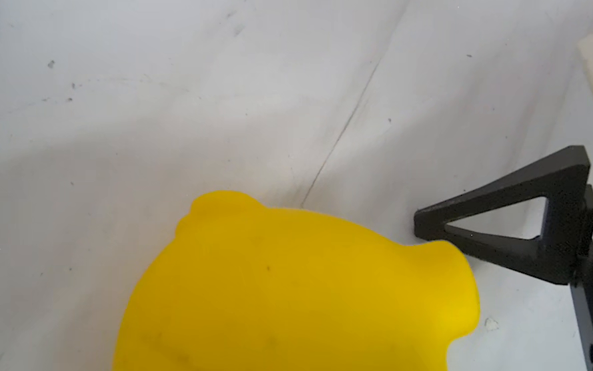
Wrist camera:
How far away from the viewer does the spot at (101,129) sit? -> Roughly 6.9 inches
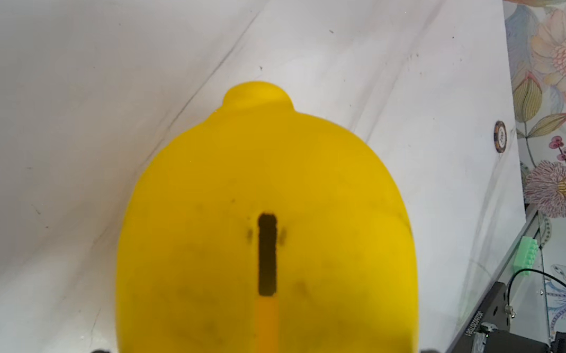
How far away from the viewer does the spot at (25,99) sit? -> Roughly 5.1 inches
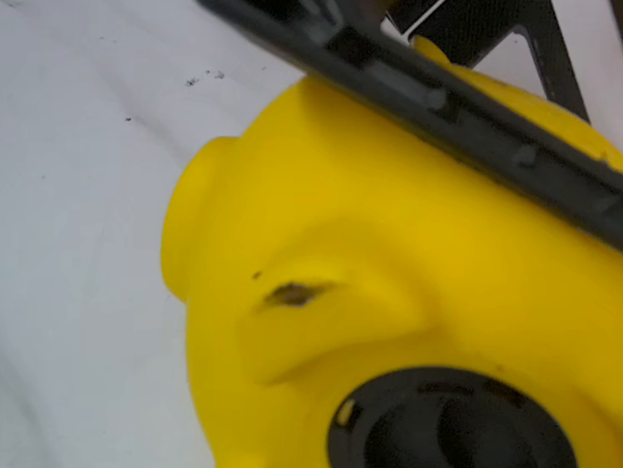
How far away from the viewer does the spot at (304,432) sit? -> Roughly 4.0 inches
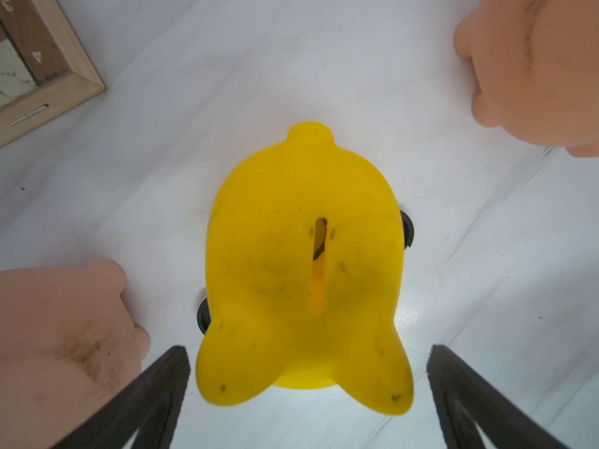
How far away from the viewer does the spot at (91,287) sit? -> Roughly 6.2 inches
